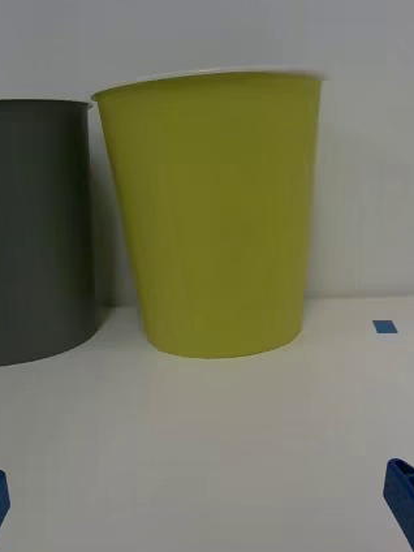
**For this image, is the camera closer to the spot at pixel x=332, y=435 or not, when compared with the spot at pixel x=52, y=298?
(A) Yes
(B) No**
A

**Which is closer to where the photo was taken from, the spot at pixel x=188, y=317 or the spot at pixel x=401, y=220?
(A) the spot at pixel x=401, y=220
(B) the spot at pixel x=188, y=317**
B

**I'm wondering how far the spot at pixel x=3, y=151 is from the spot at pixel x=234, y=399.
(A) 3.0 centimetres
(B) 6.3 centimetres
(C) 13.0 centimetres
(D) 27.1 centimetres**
D

